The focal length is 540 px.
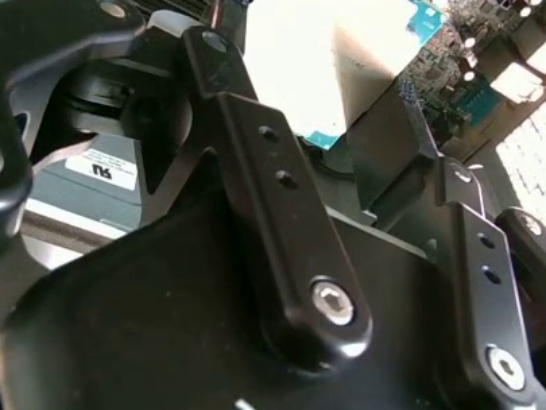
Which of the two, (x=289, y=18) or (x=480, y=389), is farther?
(x=289, y=18)

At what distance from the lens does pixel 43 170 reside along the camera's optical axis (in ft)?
0.698

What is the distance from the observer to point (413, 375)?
0.068 metres

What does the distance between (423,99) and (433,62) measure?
2.5cm

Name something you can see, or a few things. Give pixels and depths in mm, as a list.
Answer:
- cpu [341, 34]: 131 mm

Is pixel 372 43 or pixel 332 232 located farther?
pixel 372 43

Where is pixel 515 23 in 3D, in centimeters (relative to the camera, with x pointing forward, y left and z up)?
(29.7, -13.1, 9.8)

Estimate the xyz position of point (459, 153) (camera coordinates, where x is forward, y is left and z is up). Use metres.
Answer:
(0.329, -0.112, 0.031)

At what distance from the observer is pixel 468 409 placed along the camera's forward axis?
0.066 m

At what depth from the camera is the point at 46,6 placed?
0.086 metres

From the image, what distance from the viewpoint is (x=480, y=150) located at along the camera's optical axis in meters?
0.321

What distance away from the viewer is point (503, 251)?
9.1 centimetres

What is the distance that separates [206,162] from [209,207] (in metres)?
0.013

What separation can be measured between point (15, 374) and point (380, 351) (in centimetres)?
4.2

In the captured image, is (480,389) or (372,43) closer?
(480,389)

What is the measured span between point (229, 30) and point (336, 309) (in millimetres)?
80

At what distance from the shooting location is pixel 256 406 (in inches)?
2.13

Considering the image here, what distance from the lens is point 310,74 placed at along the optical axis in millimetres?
136
